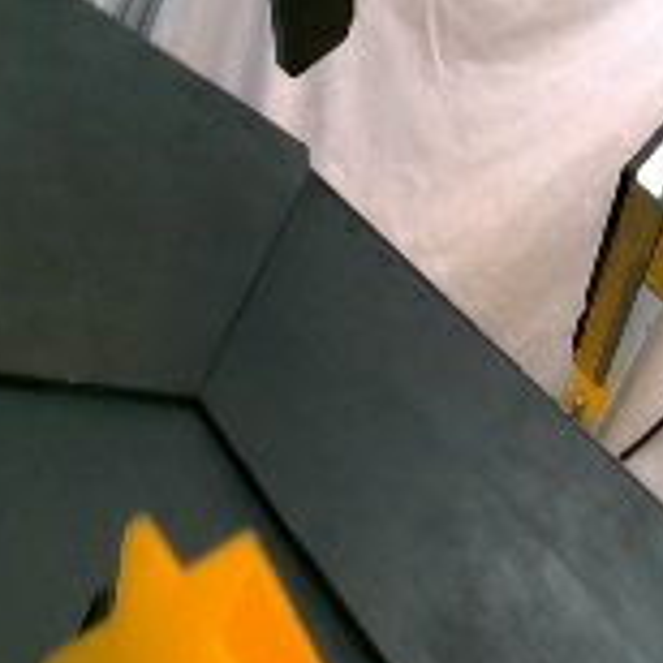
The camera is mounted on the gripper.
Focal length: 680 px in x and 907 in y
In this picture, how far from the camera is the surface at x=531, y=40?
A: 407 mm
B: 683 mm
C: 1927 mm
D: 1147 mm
B
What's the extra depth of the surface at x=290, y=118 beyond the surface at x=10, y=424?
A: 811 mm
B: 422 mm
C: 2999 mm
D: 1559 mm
B
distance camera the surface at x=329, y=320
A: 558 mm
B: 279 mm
A
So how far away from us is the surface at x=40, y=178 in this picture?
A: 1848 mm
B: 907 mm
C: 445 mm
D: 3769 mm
C
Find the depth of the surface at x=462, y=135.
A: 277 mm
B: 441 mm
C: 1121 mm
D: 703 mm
D
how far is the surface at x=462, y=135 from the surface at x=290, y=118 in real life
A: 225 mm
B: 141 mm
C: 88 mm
A
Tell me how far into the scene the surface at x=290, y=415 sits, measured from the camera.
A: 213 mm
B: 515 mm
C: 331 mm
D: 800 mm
B
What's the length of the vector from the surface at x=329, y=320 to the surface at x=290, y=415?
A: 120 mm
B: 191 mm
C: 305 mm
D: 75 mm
D
